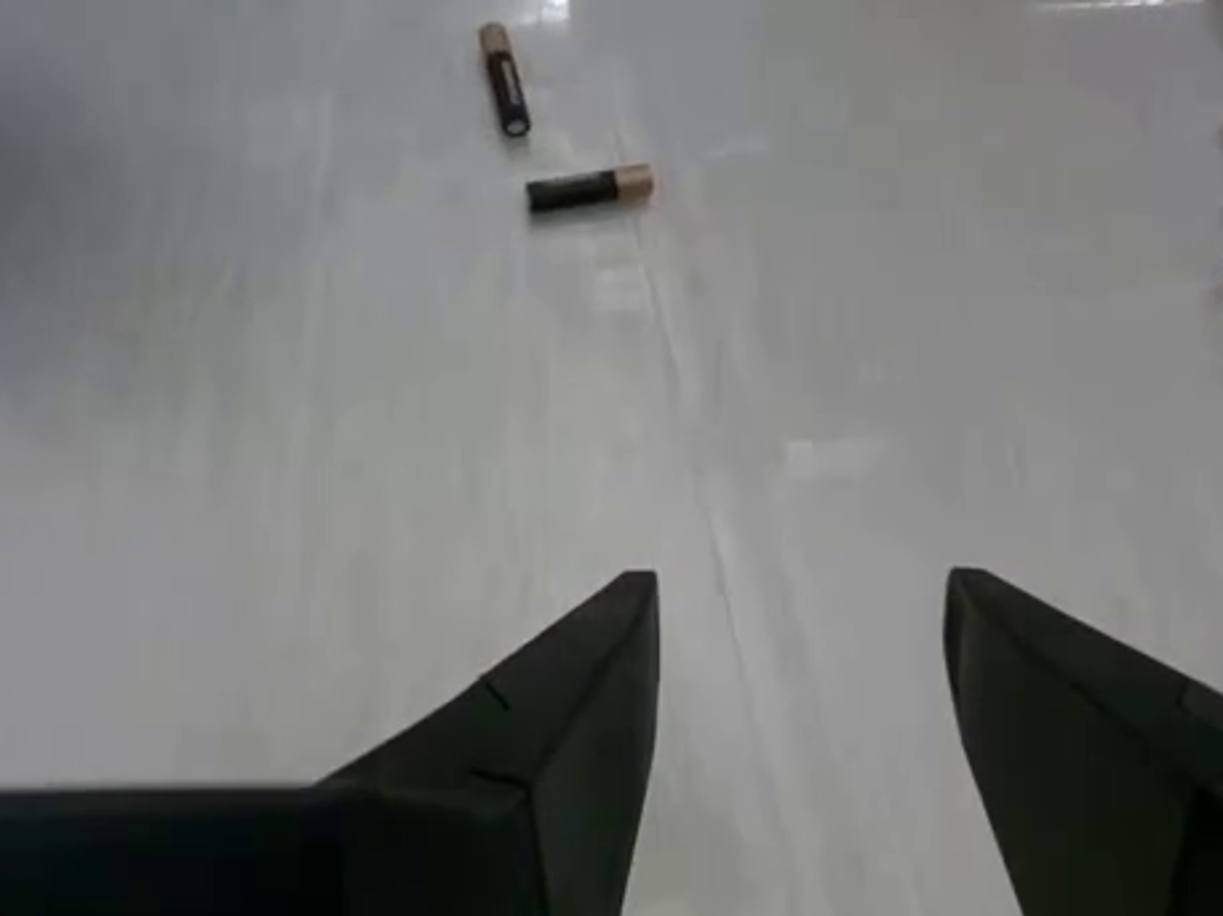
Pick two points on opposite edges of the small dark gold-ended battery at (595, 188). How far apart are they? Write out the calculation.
True span ≈ 4.3 cm
Edges: (530, 198), (651, 180)
Span in pixels = √((651 − 530)² + (198 − 180)²) = 122 px
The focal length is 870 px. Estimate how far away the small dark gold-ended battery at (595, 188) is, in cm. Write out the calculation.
Depth = focal length × true span ÷ span in pixels = 870 × 4.3 ÷ 122 = 30.7 cm
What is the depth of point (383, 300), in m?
0.274
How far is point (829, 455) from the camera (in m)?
0.286
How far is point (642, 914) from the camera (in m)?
0.227
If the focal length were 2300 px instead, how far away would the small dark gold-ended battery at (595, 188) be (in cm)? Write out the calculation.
Depth = focal length × true span ÷ span in pixels = 2300 × 4.3 ÷ 122 = 81.1 cm
